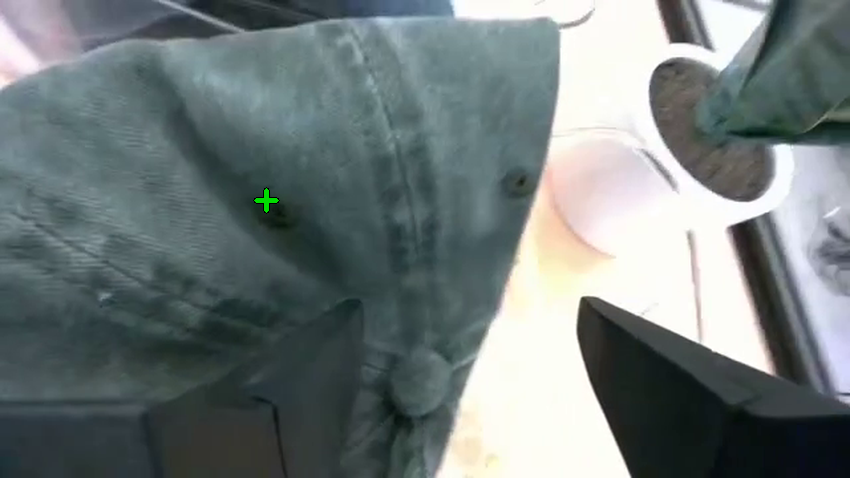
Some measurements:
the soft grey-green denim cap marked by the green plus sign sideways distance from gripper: left 4.6 centimetres
